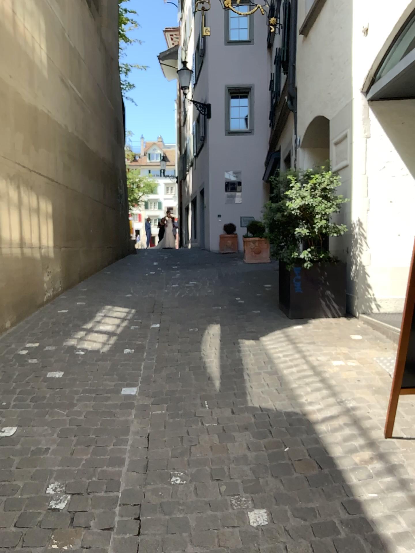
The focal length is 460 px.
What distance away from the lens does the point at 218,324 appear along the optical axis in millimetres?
4945

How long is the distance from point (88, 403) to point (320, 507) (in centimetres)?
162

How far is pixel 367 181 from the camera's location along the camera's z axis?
16.4 ft

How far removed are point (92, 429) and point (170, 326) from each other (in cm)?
228

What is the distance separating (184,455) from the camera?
7.98ft

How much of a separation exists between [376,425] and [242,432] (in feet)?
2.51

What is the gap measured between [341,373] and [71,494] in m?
2.04

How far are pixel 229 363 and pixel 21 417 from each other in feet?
5.24

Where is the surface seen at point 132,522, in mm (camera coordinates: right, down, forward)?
(-322, 1045, 1957)

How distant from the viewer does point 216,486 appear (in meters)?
2.18

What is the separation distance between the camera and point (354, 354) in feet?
12.2

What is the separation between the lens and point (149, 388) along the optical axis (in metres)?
3.28

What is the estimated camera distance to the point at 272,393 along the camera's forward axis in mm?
3111

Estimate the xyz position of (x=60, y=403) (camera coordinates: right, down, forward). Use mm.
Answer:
(-952, 831, 2990)

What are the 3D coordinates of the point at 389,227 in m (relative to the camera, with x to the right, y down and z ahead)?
(1.90, -0.51, 4.88)

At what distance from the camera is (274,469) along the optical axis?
229cm

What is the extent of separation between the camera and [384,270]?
4895 millimetres

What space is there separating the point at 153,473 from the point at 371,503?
102cm
